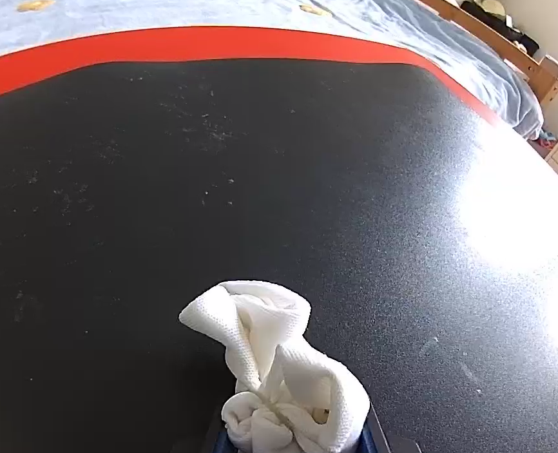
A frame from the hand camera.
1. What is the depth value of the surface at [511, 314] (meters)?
I'd estimate 0.193 meters.
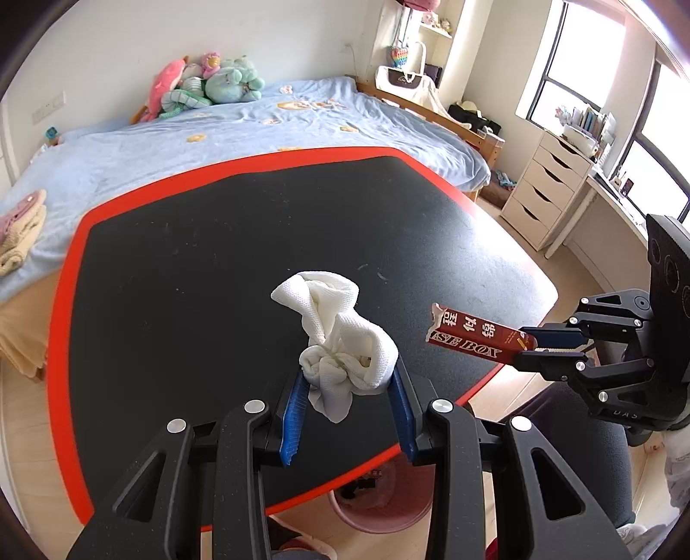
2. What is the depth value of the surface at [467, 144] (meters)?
I'd estimate 0.863 meters.
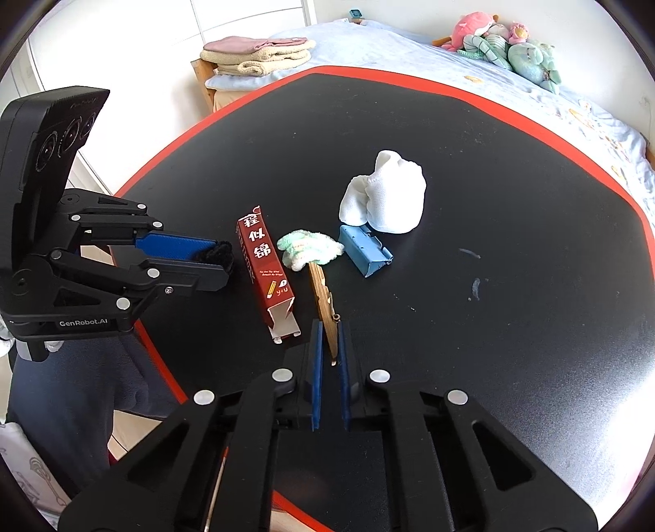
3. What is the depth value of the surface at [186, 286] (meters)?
I'd estimate 0.120 meters.
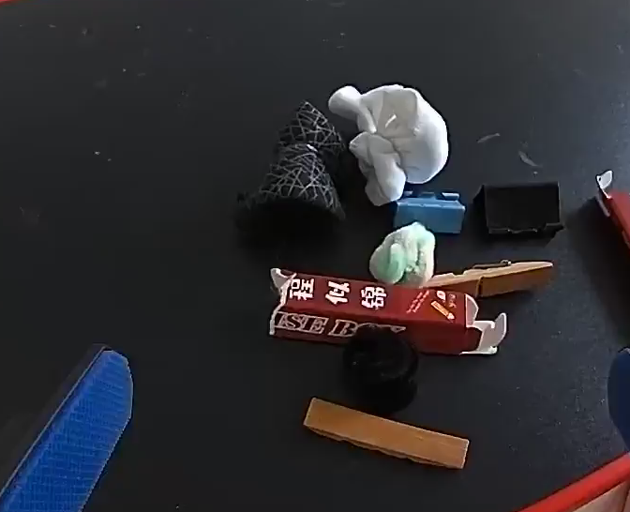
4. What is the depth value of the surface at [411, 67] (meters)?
I'd estimate 0.336 meters.
